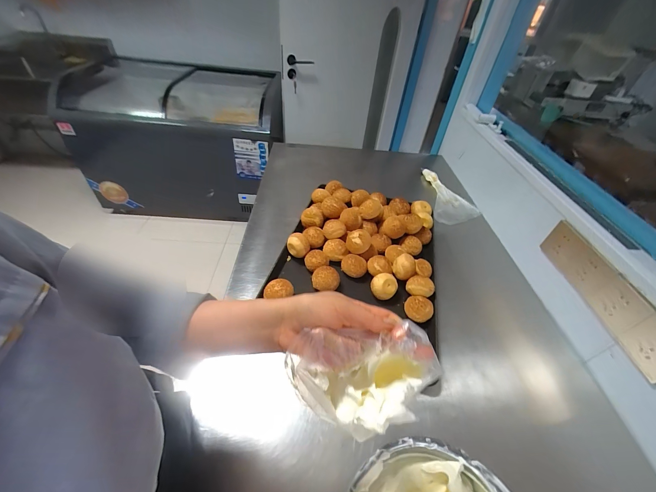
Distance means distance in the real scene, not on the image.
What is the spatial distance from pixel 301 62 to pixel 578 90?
144.9 cm

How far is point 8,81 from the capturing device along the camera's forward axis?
1.241 metres

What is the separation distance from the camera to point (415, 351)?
0.248 m

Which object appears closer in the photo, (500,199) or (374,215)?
(374,215)

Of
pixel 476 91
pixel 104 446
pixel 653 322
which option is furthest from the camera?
pixel 476 91

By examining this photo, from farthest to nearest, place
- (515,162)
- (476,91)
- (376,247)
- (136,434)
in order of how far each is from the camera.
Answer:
(476,91), (515,162), (376,247), (136,434)

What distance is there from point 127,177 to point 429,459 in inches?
72.97

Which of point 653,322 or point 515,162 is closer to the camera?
point 653,322

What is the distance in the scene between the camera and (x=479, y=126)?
2.999ft

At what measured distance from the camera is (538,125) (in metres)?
1.552

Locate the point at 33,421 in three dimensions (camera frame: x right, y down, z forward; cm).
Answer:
(-16.6, 9.9, 15.6)

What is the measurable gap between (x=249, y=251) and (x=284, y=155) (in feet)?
2.051

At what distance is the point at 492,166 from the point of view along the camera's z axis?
95.0 cm

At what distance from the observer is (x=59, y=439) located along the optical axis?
0.162 metres

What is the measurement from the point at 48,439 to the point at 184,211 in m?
1.768

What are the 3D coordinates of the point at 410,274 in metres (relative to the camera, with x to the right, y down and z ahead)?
(0.196, 0.068, 0.658)

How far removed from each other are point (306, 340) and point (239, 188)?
153.4 cm

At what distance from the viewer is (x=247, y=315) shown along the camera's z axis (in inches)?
10.67

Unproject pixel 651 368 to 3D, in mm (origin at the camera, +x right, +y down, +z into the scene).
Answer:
(546, 207, 467)

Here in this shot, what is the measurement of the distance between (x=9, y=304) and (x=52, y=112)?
69.52 inches

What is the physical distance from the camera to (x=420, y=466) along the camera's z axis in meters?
0.397

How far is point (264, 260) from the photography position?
717 millimetres

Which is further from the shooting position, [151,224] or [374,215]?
[151,224]
